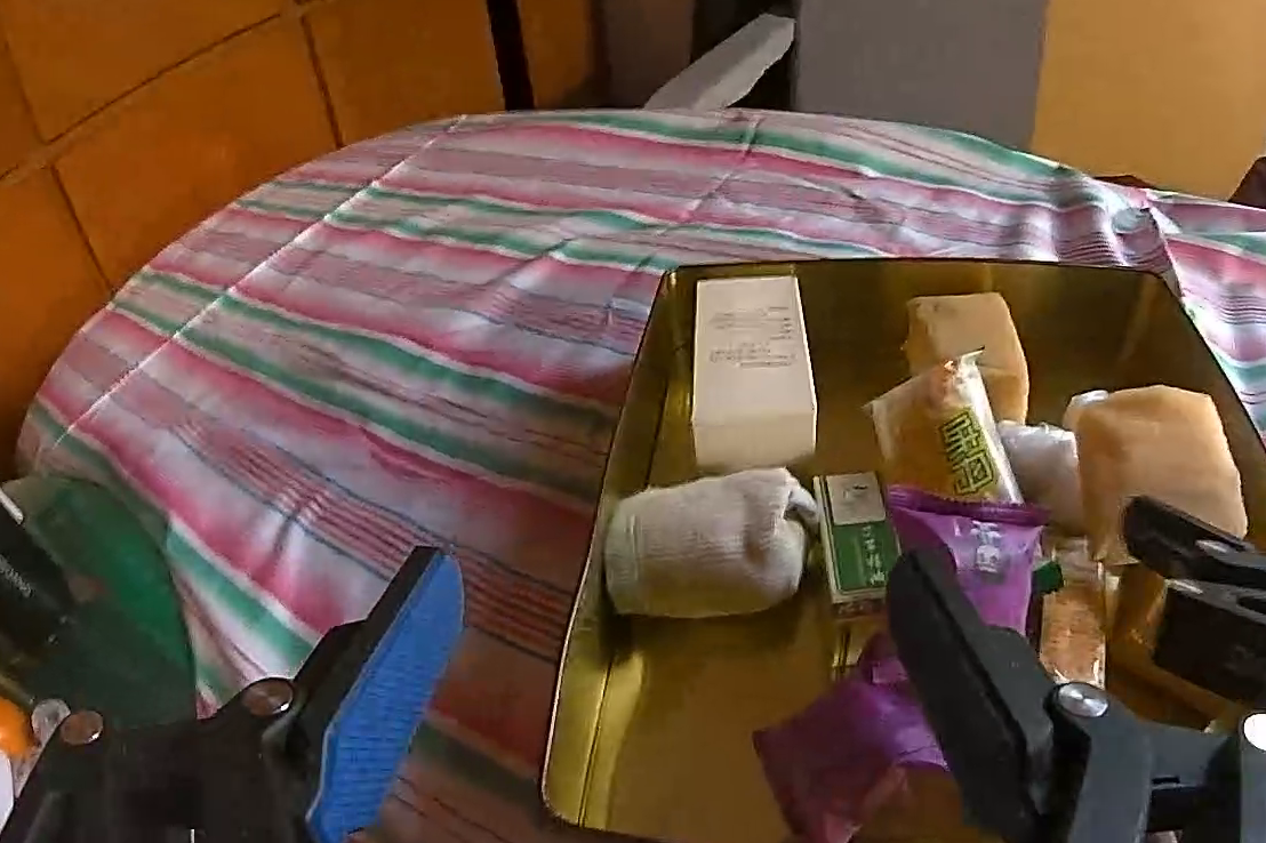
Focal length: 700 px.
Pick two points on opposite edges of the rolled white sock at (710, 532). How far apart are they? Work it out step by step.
Actual span ≈ 5.2 cm
Endpoints: (705, 476), (718, 617)
Span in the image = √((718 - 705)² + (617 - 476)²) = 142 px
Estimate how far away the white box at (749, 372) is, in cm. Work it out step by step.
Actual span ≈ 4.9 cm
Endpoints: (692, 376), (811, 369)
Span in the image = √((811 - 692)² + (376 - 369)²) = 119 px
Distance = focal length × actual span / span in the image = 700 × 4.9 / 119 = 28.8 cm
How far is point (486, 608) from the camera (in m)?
0.270
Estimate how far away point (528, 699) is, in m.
0.237
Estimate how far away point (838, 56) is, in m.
0.964
